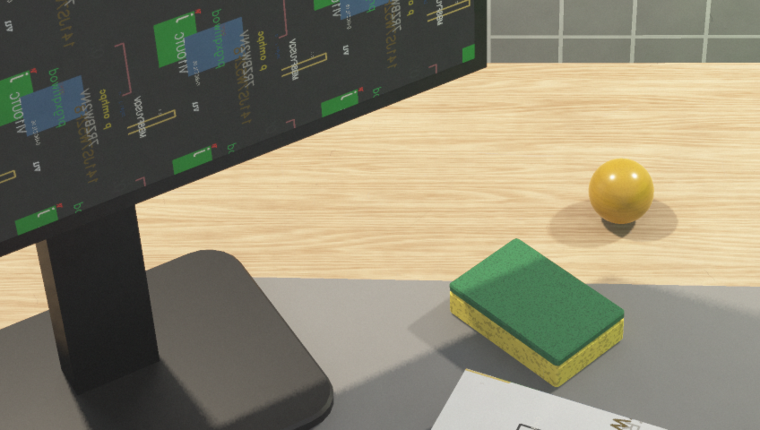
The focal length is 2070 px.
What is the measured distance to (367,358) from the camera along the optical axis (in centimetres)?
128.1

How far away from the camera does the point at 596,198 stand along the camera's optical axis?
52.92 inches

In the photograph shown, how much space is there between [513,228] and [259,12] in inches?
11.91

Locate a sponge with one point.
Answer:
(537, 312)

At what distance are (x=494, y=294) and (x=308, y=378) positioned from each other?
127 mm

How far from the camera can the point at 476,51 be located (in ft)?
4.06

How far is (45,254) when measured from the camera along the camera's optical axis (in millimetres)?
1184

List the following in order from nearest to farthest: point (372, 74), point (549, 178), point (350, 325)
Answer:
point (372, 74)
point (350, 325)
point (549, 178)

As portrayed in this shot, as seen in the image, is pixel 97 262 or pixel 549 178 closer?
pixel 97 262

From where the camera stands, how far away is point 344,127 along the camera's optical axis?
1.45 metres

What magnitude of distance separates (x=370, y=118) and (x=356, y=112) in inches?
9.29

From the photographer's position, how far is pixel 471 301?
1279mm

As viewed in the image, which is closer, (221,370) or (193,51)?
(193,51)

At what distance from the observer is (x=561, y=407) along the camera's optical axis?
1198mm

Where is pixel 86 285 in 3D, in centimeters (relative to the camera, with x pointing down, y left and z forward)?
(4.1, 17.0, 120.3)

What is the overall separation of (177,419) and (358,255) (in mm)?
183

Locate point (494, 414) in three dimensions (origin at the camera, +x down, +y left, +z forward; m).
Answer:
(0.115, -0.066, 1.196)

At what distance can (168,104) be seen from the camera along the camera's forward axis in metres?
1.14
